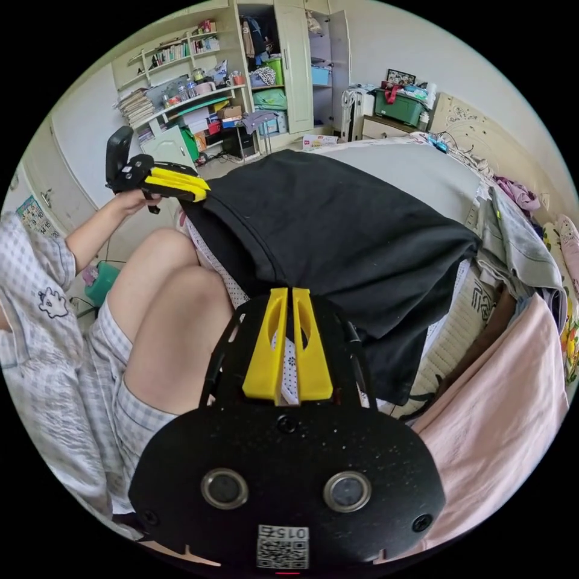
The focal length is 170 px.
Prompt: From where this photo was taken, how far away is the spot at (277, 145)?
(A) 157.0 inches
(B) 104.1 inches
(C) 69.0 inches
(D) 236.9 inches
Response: C

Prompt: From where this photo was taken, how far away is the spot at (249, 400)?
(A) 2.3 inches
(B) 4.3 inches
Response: A

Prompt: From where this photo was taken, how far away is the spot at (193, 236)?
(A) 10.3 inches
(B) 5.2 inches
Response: A

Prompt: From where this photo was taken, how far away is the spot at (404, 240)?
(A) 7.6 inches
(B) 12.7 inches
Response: A

